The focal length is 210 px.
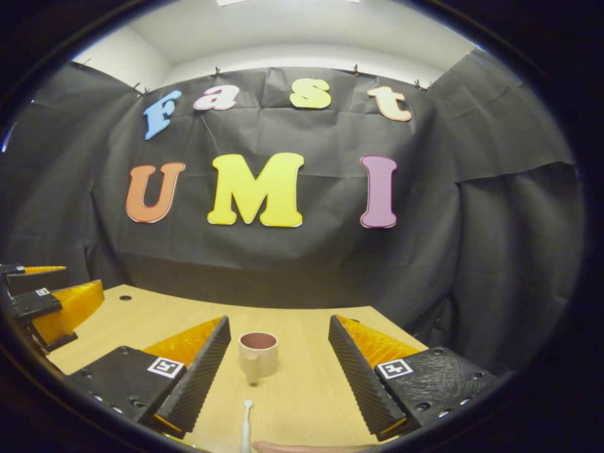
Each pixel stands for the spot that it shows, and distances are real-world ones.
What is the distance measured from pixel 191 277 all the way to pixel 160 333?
321 millimetres

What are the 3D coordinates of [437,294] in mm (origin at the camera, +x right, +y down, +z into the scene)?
(637, 344, 737)

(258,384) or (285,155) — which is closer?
(258,384)

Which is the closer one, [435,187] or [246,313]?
[246,313]

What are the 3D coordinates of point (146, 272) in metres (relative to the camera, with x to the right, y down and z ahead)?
(-0.647, 0.215, 0.649)

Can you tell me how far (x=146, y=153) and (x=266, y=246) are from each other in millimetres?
794

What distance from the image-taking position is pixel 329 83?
816mm

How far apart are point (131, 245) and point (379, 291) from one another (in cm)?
108.9

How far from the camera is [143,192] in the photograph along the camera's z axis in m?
0.69

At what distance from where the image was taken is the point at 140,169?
27.37 inches

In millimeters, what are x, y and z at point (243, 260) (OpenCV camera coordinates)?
(-210, 139, 705)

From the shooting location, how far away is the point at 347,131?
78.3 cm

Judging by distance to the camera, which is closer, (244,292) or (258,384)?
(258,384)

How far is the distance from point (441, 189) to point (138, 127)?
1567mm

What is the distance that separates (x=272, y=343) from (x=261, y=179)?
24.51 inches

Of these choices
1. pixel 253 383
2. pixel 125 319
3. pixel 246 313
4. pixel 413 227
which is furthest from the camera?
pixel 413 227

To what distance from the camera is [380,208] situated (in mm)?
720

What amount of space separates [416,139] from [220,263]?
103.2 centimetres

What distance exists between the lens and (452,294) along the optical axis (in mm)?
705

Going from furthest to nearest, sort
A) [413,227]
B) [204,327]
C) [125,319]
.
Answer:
[413,227] > [125,319] > [204,327]

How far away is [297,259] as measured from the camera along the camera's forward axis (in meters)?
0.72

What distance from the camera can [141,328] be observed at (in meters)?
0.36

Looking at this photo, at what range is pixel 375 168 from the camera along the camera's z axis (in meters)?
0.71
